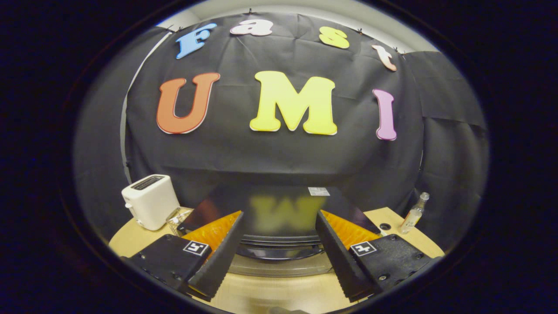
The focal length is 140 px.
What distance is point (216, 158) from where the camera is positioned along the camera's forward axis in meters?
0.500

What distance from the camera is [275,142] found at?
527 millimetres

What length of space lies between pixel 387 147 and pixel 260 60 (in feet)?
2.548

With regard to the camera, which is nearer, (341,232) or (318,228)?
(341,232)

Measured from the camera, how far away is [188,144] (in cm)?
47.3

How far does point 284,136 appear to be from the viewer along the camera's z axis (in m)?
0.529

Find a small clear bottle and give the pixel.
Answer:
(415,213)

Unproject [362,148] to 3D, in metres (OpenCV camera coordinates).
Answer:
(0.358, -0.054, 0.560)

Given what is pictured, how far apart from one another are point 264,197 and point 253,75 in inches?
21.17

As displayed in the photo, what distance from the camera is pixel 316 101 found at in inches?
20.73

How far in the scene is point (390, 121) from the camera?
53.9 cm

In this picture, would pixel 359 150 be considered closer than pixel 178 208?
No

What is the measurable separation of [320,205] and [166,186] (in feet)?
1.682

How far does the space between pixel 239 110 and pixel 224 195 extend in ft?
1.205

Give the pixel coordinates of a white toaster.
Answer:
[150, 201]

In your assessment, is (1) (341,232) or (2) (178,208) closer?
(1) (341,232)

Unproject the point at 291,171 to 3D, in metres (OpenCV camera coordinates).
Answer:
(0.032, 0.054, 0.542)

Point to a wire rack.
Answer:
(178, 218)

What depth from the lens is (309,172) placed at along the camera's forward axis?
550mm

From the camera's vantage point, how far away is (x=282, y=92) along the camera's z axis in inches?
19.96

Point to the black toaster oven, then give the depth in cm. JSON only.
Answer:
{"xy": [279, 213], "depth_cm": 23.9}
